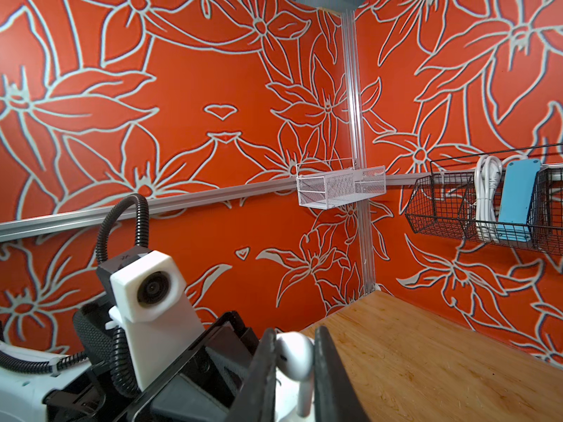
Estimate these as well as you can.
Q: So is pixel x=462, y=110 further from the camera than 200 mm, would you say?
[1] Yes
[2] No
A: [1]
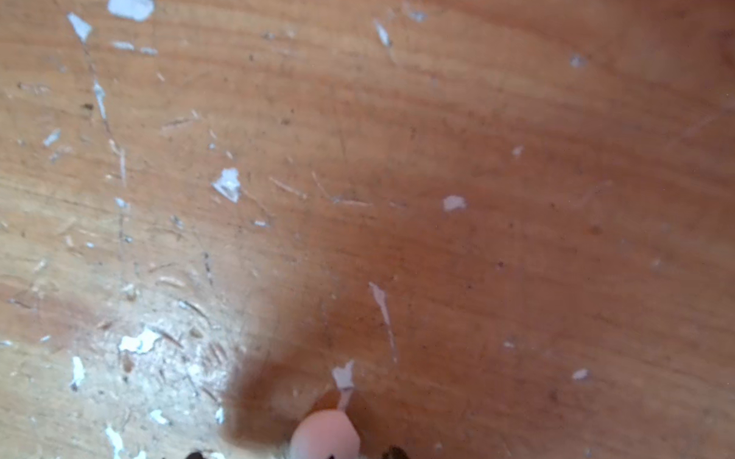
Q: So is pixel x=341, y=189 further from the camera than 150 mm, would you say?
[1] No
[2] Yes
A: [1]
